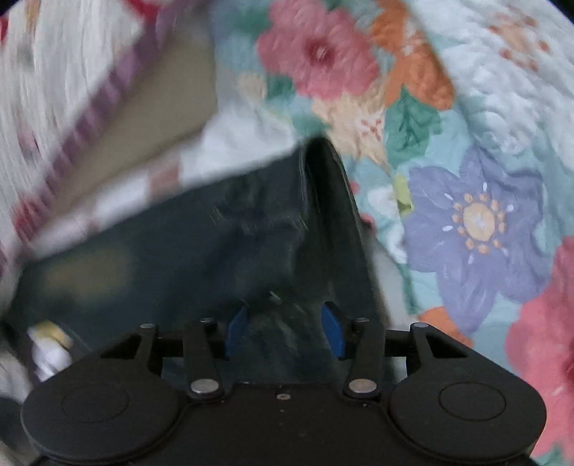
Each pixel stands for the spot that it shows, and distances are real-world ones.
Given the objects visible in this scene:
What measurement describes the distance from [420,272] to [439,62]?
0.175 meters

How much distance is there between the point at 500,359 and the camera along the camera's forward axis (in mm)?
109

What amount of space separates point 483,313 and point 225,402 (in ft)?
0.505

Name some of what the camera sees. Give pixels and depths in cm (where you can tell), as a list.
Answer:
- jeans [201,244]
- floral quilt [466,179]: 16.5 cm

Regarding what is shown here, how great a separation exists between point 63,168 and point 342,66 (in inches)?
19.73

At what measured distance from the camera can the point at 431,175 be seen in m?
0.180

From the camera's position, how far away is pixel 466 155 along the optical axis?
0.549 feet

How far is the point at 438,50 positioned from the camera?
0.460 ft

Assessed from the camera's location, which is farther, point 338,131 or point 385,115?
point 338,131

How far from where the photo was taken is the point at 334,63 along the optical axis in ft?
0.843

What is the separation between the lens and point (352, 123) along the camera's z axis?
0.915 feet

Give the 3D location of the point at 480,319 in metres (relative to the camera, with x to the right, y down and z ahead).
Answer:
(0.119, 0.043, 0.125)

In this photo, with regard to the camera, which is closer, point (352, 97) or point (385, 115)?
point (385, 115)

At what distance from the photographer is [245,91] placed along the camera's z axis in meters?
0.314

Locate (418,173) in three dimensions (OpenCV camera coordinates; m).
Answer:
(0.107, -0.058, 0.186)

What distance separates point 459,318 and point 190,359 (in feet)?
0.484

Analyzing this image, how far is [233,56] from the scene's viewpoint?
0.274 m

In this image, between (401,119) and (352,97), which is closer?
(401,119)
